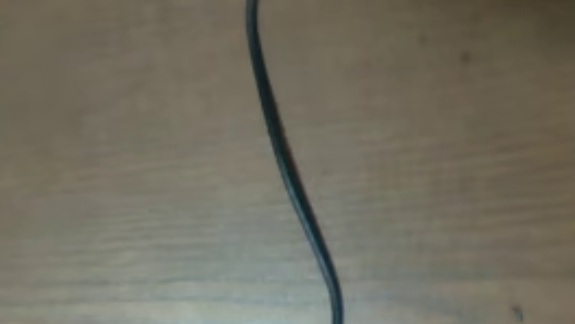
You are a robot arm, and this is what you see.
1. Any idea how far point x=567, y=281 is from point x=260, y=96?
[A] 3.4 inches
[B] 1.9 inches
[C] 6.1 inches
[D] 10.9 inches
C
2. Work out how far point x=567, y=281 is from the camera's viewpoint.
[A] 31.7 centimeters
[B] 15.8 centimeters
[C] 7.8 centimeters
A
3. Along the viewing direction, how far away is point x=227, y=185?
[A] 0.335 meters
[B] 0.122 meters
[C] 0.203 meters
A
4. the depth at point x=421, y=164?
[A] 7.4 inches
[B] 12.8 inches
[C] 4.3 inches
B
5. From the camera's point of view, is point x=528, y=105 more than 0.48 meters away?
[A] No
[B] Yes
A
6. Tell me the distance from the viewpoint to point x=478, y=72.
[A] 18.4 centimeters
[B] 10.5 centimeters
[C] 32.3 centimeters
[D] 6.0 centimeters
C
